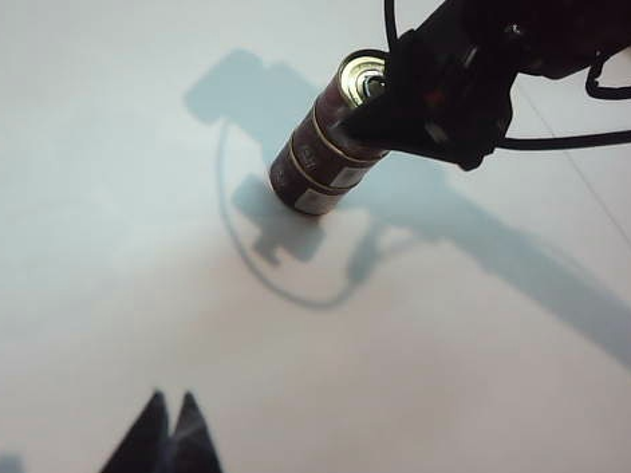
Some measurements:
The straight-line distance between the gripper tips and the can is 28.0 centimeters.
